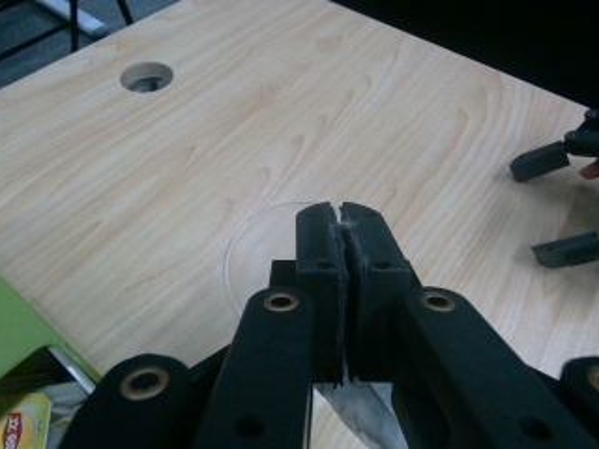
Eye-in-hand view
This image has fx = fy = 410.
1. How distant is point x=45, y=60 from point x=27, y=62 in inches? Answer in a sentence.
Measured point to point, point x=27, y=62 and point x=45, y=60 are 2.7 in apart.
2. Check which of the yellow tea packet and point x=543, y=135 is farther from the camera. Answer in a sentence.
Of the yellow tea packet and point x=543, y=135, the camera is farther from point x=543, y=135.
